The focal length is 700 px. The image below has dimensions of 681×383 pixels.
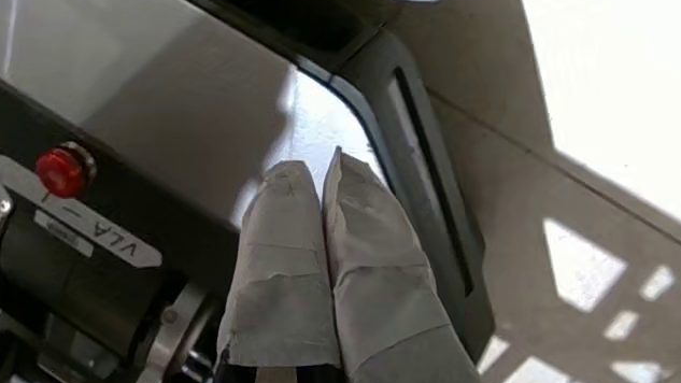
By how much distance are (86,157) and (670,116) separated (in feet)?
1.219

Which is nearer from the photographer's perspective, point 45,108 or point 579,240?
point 45,108

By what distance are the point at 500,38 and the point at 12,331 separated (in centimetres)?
40.4

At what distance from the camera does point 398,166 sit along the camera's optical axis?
0.292 m

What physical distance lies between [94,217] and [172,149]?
8.3cm

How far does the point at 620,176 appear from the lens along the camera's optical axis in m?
0.512

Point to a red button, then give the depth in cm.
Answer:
[62, 171], 33.1 cm

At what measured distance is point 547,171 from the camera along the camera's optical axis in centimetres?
52.7

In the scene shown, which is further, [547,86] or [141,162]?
[547,86]

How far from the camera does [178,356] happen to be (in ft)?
1.479

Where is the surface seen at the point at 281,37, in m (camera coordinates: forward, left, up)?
(0.268, 0.024, 0.059)

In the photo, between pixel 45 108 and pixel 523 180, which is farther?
pixel 523 180

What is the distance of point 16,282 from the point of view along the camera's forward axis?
470 mm

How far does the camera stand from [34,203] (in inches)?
15.06

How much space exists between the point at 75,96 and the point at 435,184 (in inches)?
6.90

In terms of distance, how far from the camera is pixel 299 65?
26.4cm

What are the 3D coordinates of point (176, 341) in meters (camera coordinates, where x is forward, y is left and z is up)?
(0.442, 0.108, -0.098)

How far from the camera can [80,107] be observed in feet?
1.038
